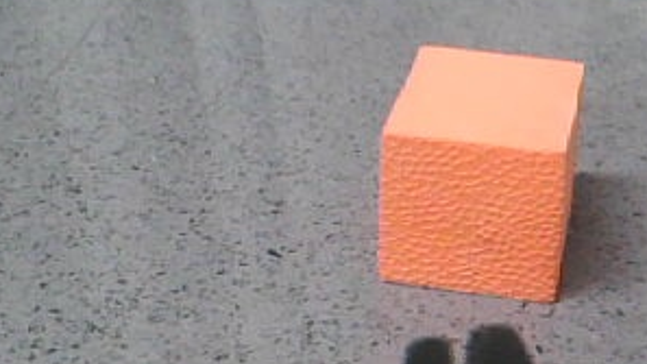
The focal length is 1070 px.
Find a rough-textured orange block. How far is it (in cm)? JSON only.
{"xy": [478, 162], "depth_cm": 33.3}
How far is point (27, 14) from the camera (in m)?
0.530
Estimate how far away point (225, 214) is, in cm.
39.4
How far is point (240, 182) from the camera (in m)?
0.412
